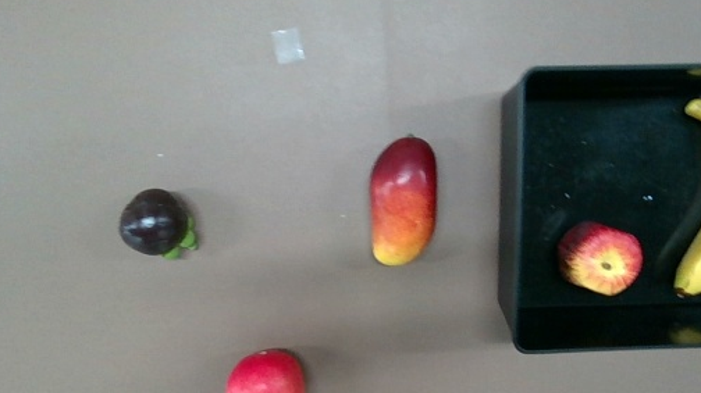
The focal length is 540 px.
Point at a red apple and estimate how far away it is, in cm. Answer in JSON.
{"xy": [601, 256], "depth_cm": 49.1}
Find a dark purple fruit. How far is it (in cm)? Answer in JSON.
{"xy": [153, 227], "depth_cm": 49.0}
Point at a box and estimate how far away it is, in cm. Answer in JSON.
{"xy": [601, 145], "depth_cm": 53.2}
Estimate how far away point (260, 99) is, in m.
0.516
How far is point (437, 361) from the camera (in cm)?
57.9
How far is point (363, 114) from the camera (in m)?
0.522
